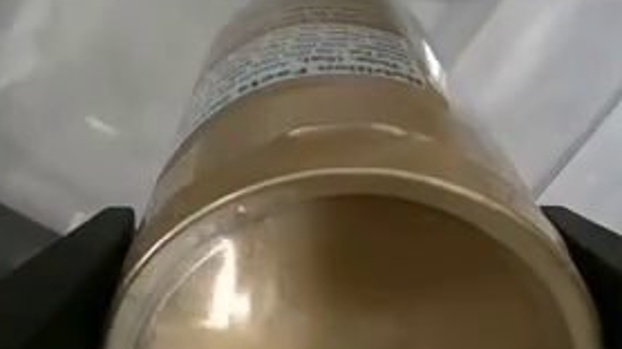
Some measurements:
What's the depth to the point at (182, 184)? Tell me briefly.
Measured from the camera, the point at (182, 184) is 88 millimetres away.
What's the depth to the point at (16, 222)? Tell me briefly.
Measured from the camera, the point at (16, 222) is 274 millimetres away.
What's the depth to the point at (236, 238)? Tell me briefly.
Measured from the camera, the point at (236, 238) is 85 millimetres away.
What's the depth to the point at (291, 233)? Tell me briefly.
Measured from the camera, the point at (291, 233) is 89 millimetres away.
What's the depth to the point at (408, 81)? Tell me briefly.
Measured from the camera, the point at (408, 81) is 107 millimetres away.
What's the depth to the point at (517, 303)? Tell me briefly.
Measured from the camera, the point at (517, 303) is 89 millimetres away.
